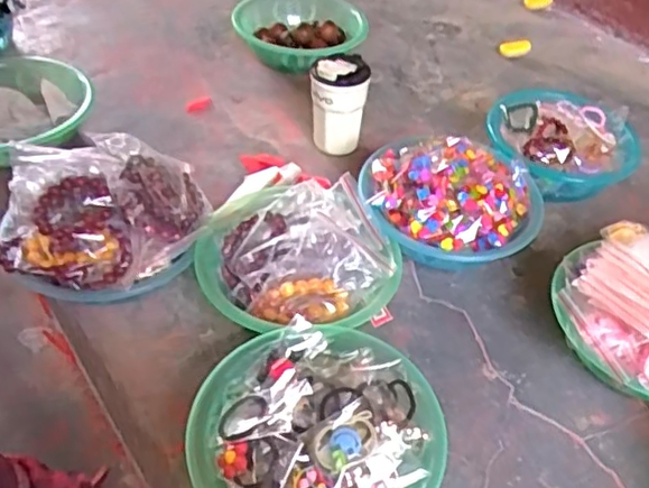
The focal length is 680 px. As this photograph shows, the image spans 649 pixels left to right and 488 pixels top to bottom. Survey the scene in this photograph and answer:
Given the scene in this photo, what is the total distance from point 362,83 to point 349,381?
1.539ft

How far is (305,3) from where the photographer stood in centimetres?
125.8

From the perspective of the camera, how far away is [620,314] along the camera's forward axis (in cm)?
69.9

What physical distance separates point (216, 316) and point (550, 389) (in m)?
0.397

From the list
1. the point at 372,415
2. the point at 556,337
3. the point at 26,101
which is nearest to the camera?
the point at 372,415

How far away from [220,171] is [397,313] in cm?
36.9

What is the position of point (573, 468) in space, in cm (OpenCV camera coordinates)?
(26.1, 23.5, 69.8)

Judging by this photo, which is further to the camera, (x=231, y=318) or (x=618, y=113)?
(x=618, y=113)

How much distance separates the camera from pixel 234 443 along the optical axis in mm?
632

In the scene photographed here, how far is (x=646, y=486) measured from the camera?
682mm

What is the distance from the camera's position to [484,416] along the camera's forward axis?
28.97 inches

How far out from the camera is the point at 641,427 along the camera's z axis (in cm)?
73.1

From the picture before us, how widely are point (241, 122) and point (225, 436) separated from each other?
0.614 metres

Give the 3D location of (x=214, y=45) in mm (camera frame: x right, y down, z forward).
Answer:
(-204, -370, 1278)

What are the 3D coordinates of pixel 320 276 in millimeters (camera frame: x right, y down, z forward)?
(-5, 38, 786)

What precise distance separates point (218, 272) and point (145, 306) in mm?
110

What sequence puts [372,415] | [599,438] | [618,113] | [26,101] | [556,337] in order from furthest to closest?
[26,101] → [618,113] → [556,337] → [599,438] → [372,415]

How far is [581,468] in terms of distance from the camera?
69.8 centimetres

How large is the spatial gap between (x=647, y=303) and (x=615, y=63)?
76.8cm

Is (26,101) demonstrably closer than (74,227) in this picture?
No

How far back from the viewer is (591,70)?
1241 mm

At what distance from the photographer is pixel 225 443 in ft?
2.092
